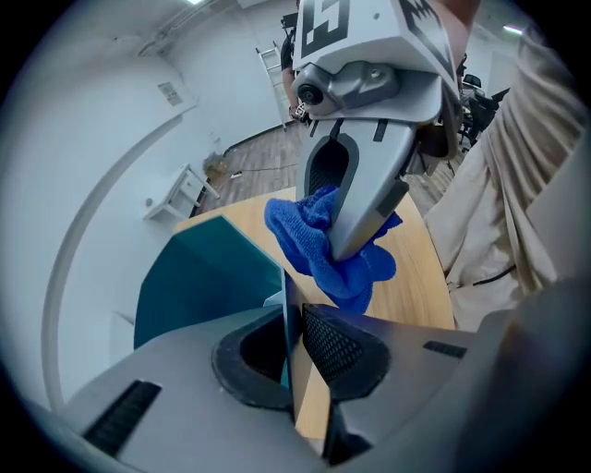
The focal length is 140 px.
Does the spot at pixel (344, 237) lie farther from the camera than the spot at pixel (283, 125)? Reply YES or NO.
NO
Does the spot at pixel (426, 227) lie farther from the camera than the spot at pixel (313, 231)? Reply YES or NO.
YES
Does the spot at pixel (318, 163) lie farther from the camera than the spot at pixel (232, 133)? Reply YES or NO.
NO
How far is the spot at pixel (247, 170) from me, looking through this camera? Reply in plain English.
I'd estimate 2.346 m.
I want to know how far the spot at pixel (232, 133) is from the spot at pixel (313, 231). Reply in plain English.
Roughly 4.199 m.
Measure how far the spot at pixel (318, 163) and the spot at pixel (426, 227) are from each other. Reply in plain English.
roughly 0.426 m
